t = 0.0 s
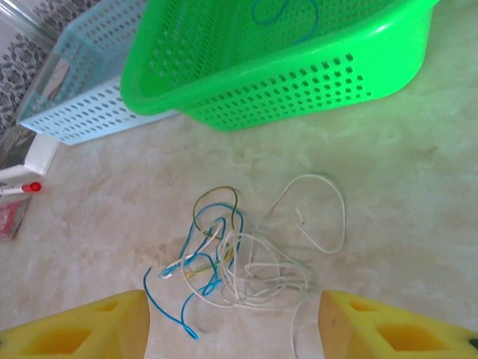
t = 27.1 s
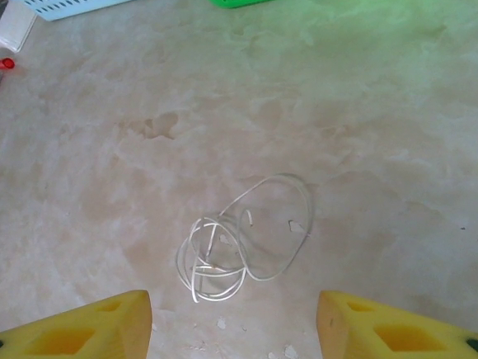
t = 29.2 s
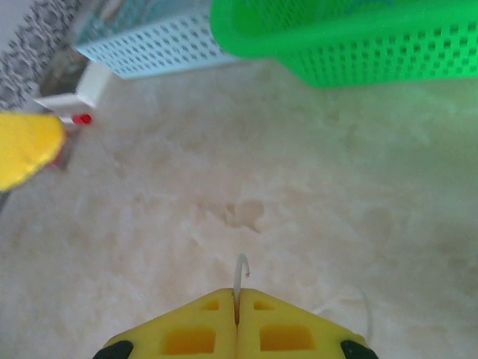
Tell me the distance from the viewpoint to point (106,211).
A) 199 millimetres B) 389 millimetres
B)
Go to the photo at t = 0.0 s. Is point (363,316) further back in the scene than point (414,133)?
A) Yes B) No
B)
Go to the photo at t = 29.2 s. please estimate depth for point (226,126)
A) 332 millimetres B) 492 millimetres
A)
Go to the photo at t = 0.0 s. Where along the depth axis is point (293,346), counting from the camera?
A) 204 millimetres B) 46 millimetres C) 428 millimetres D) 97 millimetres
A)
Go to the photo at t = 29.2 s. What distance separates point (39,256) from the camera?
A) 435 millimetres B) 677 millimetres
A)
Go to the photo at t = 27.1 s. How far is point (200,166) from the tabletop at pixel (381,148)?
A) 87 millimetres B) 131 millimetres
B)
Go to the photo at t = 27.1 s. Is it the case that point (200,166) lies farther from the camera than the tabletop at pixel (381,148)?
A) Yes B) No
A)
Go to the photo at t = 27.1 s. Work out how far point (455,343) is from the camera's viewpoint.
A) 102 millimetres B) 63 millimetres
B)
